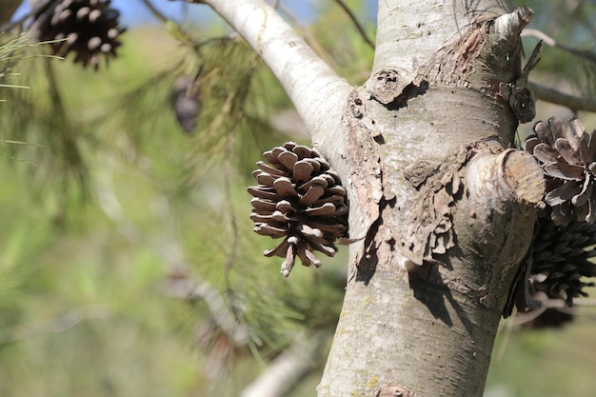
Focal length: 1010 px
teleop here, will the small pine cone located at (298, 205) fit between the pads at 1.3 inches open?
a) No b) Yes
a
